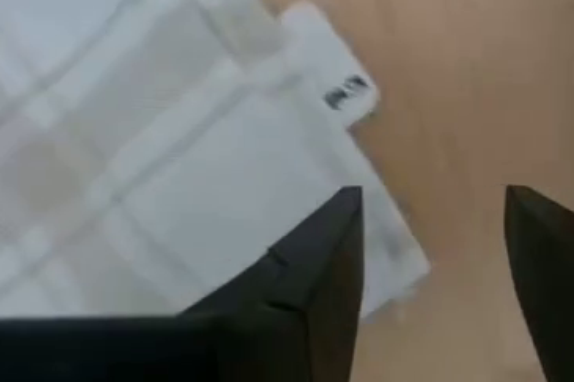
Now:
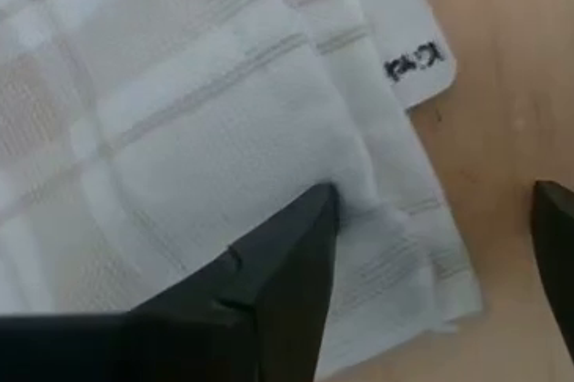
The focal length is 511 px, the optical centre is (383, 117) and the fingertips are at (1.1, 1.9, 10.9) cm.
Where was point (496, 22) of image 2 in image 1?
[402, 55]
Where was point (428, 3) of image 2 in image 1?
[348, 46]
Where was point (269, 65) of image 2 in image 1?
[234, 111]
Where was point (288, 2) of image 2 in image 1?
[241, 63]
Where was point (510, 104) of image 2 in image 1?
[423, 115]
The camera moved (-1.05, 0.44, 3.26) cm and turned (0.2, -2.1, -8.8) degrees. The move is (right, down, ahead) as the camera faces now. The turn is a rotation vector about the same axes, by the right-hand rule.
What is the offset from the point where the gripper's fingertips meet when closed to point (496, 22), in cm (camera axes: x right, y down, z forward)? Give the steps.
Match in image 1: (402, 55)
Lens distortion: small
With the camera's turn undone = (402, 55) rotated by (-0.2, 2.1, 8.8) degrees = (430, 62)
Disparity in x = 430 - 496 = -66 px
Pixels from centre = 430 - 383 = 47 px
Depth = (focal length * move right - pixels from centre * move ahead) / disparity = (511 * (-1.05) - 47 * 3.26) / (-66) = (-536.55 - 153.22) / (-66) = -689.77 / (-66) = 10.5 cm
Right of the camera = (x - centre x) * depth / focal length = (496 - 383) * 10.5 / 511 = 2.3 cm
Down from the camera = (y - centre y) * depth / focal length = (22 - 117) * 10.5 / 511 = -2.0 cm
Offset = (right, down, depth) - fingertips = (2.3, -2.0, 10.5) - (1.1, 1.9, 10.9) = (1.2, -3.9, -0.4) cm
Between the fingers? no
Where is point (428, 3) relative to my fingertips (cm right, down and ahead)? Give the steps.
Match in image 1: (348, 46)
Lens distortion: small
With the camera's turn undone = (348, 46) rotated by (-0.2, 2.1, 8.8) degrees = (378, 45)
Disparity in x = 378 - 428 = -50 px
Pixels from centre = 378 - 383 = -5 px
Depth = (focal length * move right - pixels from centre * move ahead) / disparity = (511 * (-1.05) - (-5) * 3.26) / (-50) = (-536.55 - (-16.3)) / (-50) = -520.25 / (-50) = 10.4 cm
Right of the camera = (x - centre x) * depth / focal length = (428 - 383) * 10.4 / 511 = 0.9 cm
Down from the camera = (y - centre y) * depth / focal length = (3 - 117) * 10.4 / 511 = -2.3 cm
Offset = (right, down, depth) - fingertips = (0.9, -2.3, 10.4) - (1.1, 1.9, 10.9) = (-0.2, -4.2, -0.5) cm
Between the fingers? no
